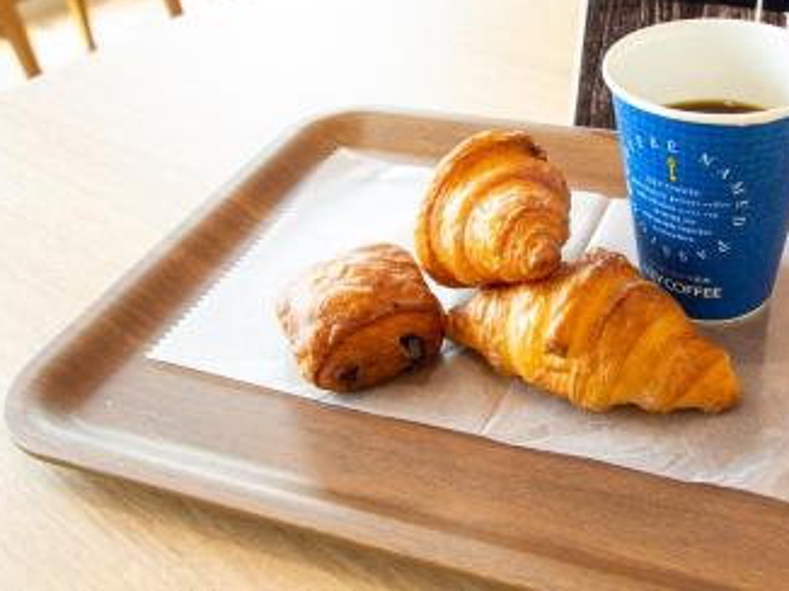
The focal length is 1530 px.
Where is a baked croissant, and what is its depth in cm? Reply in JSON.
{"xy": [599, 340], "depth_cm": 50.2}
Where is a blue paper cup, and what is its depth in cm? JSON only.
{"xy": [715, 156], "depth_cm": 50.9}
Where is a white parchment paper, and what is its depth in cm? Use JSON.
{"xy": [782, 354], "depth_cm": 53.6}
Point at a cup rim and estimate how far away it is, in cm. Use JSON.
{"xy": [720, 117], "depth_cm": 50.1}
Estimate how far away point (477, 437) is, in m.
0.507
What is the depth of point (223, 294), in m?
0.576
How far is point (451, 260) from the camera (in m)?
0.536
